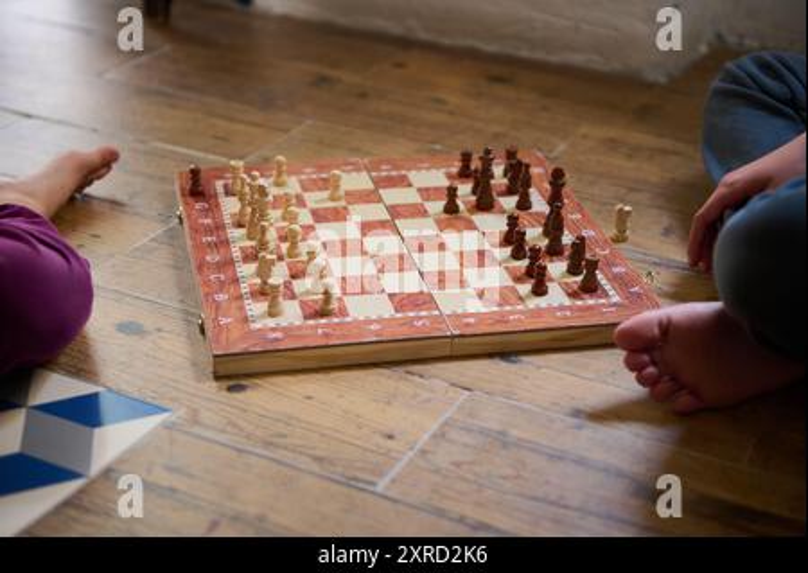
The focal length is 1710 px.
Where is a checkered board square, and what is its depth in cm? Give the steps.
Position in the image: (390, 264)
Edges: (196, 264), (645, 286)
Span in pixels = sqrt((645 - 196)^2 + (286 - 264)^2) = 450 px
True span: about 37.0 cm
Depth = focal length * true span / span in pixels = 1710 * 37.0 / 450 = 140.6 cm
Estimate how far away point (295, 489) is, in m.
1.195
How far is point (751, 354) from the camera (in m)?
1.267
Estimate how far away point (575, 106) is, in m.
1.823
